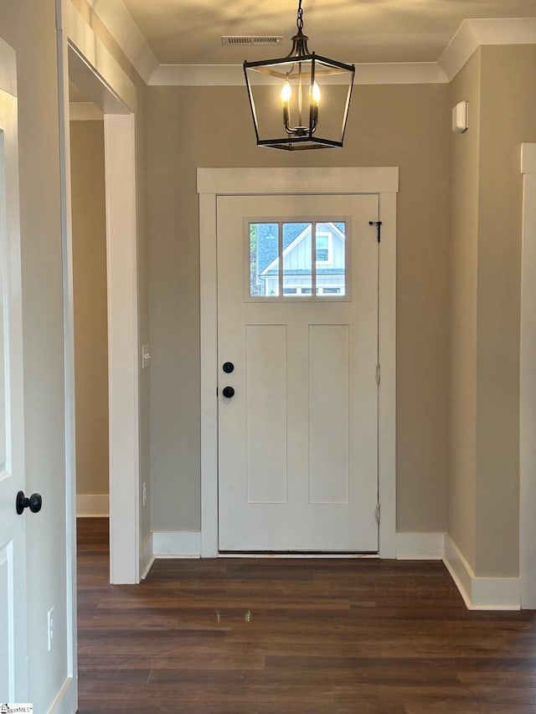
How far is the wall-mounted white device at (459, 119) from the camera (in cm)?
336.7
